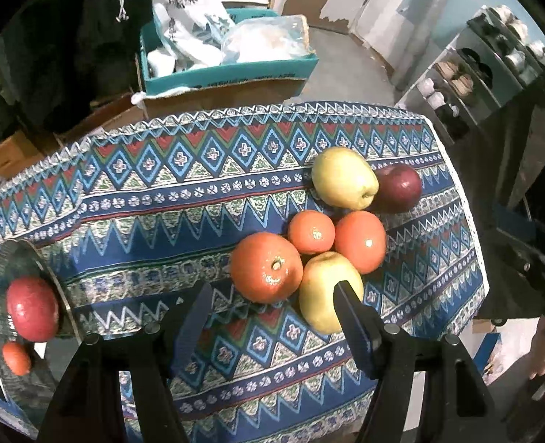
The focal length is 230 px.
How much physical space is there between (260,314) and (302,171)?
17.2cm

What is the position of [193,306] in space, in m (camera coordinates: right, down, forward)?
(-0.035, 0.037, 0.089)

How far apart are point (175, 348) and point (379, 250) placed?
0.198 meters

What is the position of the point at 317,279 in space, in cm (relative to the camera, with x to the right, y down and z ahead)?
(3.9, 4.9, 18.3)

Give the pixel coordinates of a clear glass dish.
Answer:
[35,263]

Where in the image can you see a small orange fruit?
(16, 359)

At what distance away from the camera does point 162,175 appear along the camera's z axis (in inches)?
8.40

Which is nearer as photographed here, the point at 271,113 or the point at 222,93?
the point at 271,113

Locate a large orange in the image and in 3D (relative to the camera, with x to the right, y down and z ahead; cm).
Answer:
[265,267], at (-0.5, 3.6, 17.4)

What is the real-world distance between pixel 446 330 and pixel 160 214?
0.410 m

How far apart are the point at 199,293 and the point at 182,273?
110 mm

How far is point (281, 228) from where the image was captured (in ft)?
0.802

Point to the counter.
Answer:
[156, 230]

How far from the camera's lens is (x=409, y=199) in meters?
0.238

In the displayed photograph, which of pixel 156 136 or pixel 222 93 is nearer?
pixel 156 136

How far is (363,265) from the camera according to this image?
204 millimetres

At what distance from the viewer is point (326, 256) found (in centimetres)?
19.9

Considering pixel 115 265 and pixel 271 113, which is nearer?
pixel 115 265

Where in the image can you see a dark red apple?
[400,186]

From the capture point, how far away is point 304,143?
0.269 meters

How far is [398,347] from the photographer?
6.0cm

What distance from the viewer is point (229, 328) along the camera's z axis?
0.638 ft
